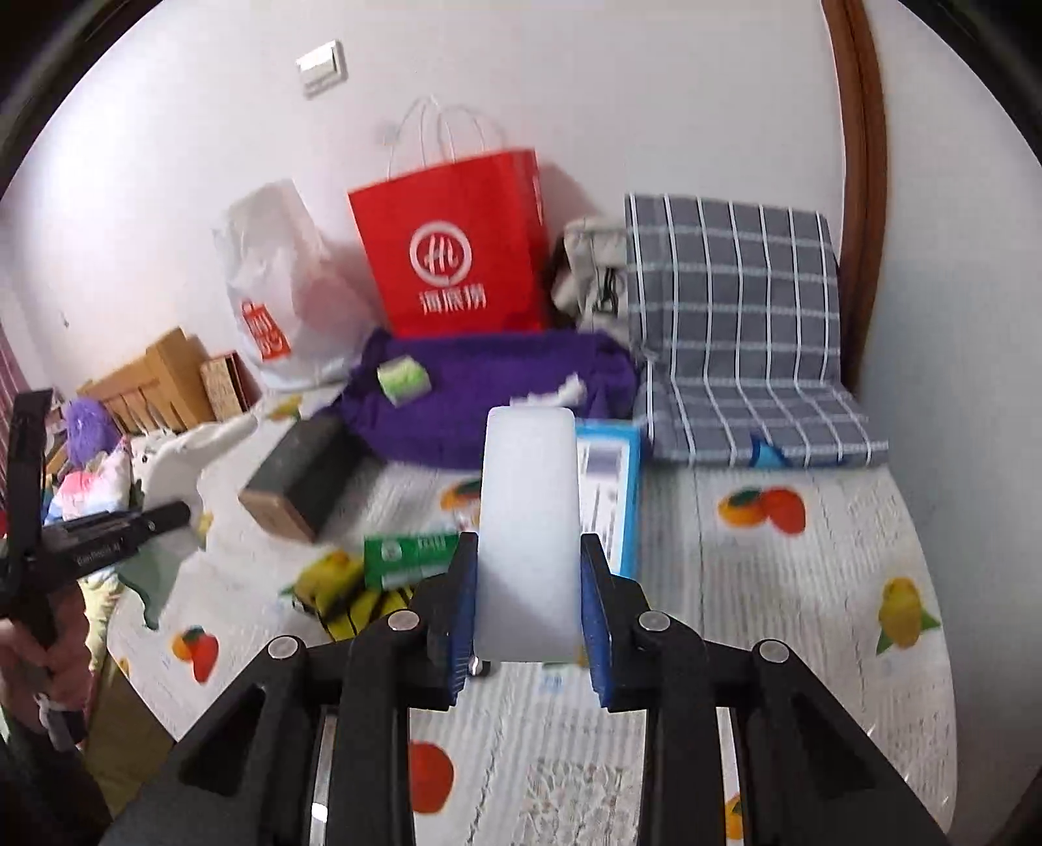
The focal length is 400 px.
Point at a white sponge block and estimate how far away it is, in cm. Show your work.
Pixel: (529, 530)
Opposite edges: (479, 533), (580, 534)
Size in the image = √((580 − 479)² + (534 − 533)²) = 101 px
Physical size ≈ 2.8 cm
Distance = focal length × physical size ÷ size in the image = 400 × 2.8 ÷ 101 = 11.1 cm
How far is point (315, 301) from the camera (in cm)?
47.8
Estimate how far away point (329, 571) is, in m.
0.317
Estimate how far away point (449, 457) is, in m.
0.383
